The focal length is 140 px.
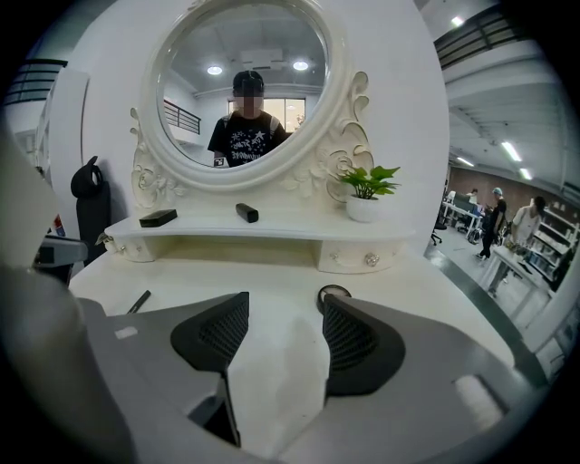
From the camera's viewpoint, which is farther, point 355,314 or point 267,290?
point 267,290

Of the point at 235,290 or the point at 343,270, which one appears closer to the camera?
the point at 235,290

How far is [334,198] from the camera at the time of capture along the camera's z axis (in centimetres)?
29.4

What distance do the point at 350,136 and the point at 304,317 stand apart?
1.111 ft

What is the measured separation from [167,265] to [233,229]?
0.671ft

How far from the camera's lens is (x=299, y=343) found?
0.133 metres

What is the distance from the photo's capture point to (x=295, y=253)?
30.5cm

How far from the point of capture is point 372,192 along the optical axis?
8.44 inches

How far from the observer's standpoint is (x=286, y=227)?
215 mm

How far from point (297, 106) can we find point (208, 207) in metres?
4.900

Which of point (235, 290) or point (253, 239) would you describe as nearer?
point (235, 290)

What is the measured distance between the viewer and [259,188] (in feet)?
0.953

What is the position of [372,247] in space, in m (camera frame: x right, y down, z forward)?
(0.143, 0.032, 0.211)

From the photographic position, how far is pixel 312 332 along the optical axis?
0.478ft

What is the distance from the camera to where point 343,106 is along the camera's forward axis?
0.697 ft

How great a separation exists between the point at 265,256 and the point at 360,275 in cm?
19.8

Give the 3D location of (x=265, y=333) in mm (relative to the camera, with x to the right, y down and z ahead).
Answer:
(-27, 129, 144)
